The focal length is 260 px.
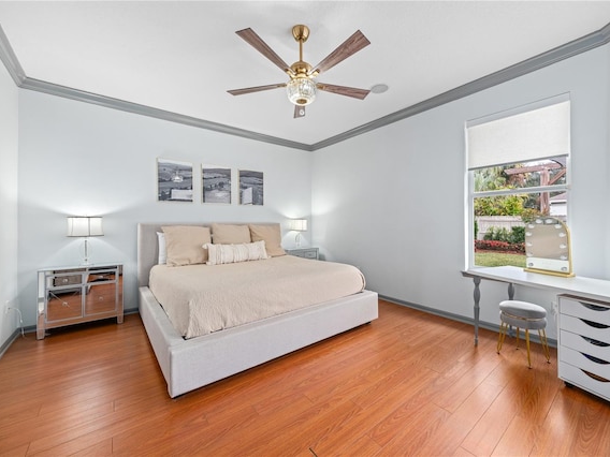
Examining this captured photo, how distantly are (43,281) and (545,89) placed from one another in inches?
211

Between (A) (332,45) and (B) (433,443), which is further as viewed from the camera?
(A) (332,45)

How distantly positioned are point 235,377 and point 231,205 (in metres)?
2.91

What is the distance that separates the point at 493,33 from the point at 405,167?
1.72 meters

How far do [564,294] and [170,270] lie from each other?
3.67 meters

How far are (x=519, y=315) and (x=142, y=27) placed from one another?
3.88 m

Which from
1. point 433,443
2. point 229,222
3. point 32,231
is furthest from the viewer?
point 229,222

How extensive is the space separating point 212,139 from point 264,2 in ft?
8.72

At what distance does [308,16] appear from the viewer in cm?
198

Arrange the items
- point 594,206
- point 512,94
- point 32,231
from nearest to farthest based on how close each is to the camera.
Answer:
point 594,206
point 512,94
point 32,231

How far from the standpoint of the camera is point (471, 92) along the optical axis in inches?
114

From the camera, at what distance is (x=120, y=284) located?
10.8ft

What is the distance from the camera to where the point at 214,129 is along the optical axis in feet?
14.0

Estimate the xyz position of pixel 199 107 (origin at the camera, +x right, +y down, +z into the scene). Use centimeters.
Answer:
(-142, -164, 366)

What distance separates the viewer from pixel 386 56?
2439 mm

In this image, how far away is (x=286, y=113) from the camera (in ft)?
12.5

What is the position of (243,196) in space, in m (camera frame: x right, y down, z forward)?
(-1.05, -0.55, 4.60)

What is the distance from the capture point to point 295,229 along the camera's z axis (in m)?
4.99

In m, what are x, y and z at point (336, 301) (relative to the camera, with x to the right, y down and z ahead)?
(0.35, 0.78, 2.77)

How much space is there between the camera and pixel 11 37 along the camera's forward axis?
2.34m

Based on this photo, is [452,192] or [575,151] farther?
[452,192]

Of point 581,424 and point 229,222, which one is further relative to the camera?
point 229,222

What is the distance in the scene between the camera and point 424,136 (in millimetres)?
3386
